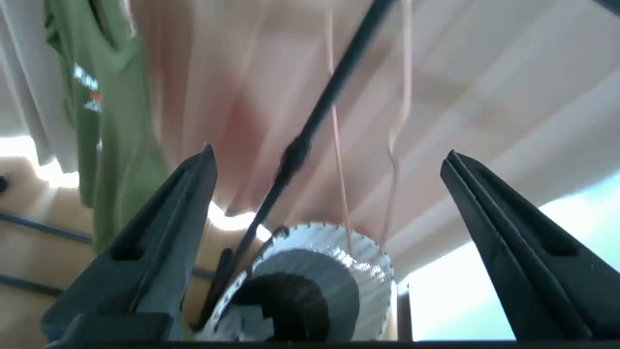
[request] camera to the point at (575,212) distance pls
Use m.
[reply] About 0.739 meters.
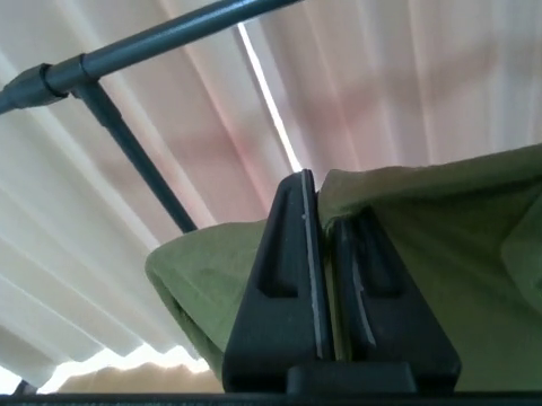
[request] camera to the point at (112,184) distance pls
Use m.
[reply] About 0.827 meters.
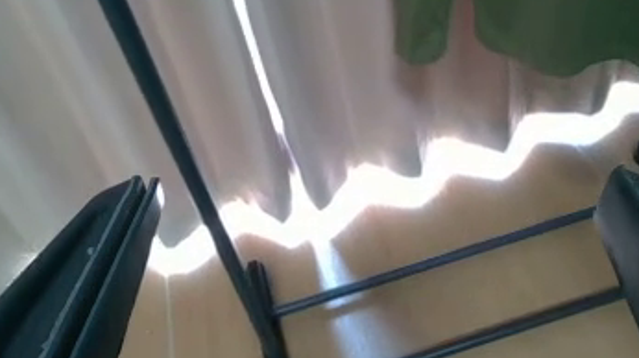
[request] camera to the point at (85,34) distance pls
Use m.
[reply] About 0.814 meters.
